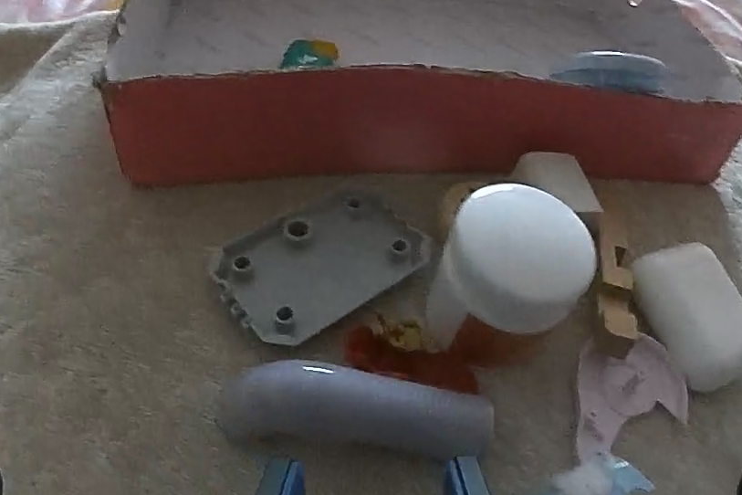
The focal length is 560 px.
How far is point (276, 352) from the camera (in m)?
0.166
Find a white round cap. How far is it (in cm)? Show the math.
Position in the image: (523, 257)
Edge pixels: (455, 216), (577, 298)
Span in pixels = sqrt((577 - 455)^2 + (298 - 216)^2) = 147 px
True span: about 3.9 cm
Depth = focal length * true span / span in pixels = 560 * 3.9 / 147 = 14.9 cm
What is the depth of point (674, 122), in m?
0.202
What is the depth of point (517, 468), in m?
0.156
